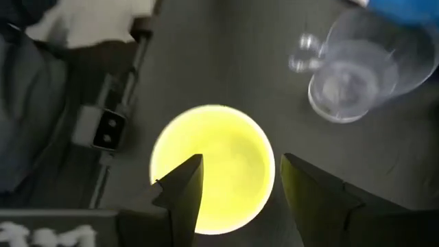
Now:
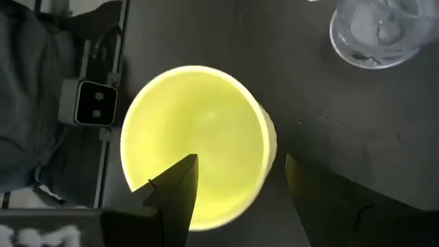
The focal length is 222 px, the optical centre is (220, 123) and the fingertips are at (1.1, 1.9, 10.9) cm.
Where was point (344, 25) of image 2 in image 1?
[319, 87]
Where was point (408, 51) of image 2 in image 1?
[362, 111]
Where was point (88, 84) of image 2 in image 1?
[107, 111]
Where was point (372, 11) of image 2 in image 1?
[337, 81]
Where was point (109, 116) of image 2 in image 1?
[116, 142]
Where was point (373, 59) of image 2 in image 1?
[339, 114]
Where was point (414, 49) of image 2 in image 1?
[365, 110]
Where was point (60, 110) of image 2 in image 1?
[77, 132]
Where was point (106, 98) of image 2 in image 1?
[117, 126]
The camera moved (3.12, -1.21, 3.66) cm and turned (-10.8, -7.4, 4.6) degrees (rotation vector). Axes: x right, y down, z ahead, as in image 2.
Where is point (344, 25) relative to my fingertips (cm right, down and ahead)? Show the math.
Match in image 1: (319, 87)
Lens distortion: small
With the camera's turn undone = (319, 87) rotated by (10.8, 7.4, -4.6) degrees = (357, 27)
Disparity in x = 357 - 344 = 13 px
Pixels from centre = 357 - 220 = 137 px
Depth = (focal length · move right - pixels from centre · move ahead) / disparity = (222 · 3.12 - 137 · 3.66) / 13 = (692.64 - 501.42) / 13 = 191.22 / 13 = 14.7 cm
Right of the camera ≈ 8.3 cm
Down from the camera ≈ -6.7 cm
From the fingertips = (right, down, depth) - fingertips = (8.3, -6.7, 14.7) - (1.1, 1.9, 10.9) = (7.2, -8.6, 3.8) cm
Between the fingers? no
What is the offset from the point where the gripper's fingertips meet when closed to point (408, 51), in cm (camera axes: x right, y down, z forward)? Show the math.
Match in image 1: (362, 111)
Lens distortion: small
With the camera's turn undone = (362, 111) rotated by (10.8, 7.4, -4.6) degrees = (409, 50)
Disparity in x = 409 - 408 = 1 px, too small to triangulate
Depth by eye ≈ 15.3 cm
Right of the camera ≈ 13.2 cm
Down from the camera ≈ -5.1 cm
From the fingertips = (right, down, depth) - fingertips = (13.2, -5.1, 15.3) - (1.1, 1.9, 10.9) = (12.1, -7.0, 4.4) cm
Between the fingers? no
